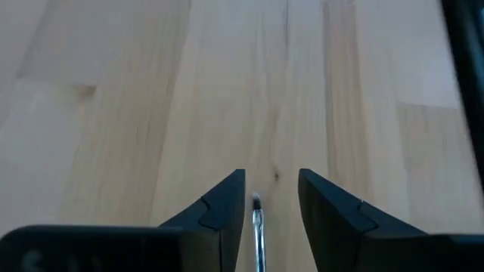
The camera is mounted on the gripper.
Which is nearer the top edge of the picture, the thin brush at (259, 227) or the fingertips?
The fingertips

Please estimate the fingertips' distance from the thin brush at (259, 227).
About 3 cm

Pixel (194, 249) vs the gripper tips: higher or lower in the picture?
Lower

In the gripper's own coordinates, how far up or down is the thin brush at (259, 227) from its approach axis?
3 cm down

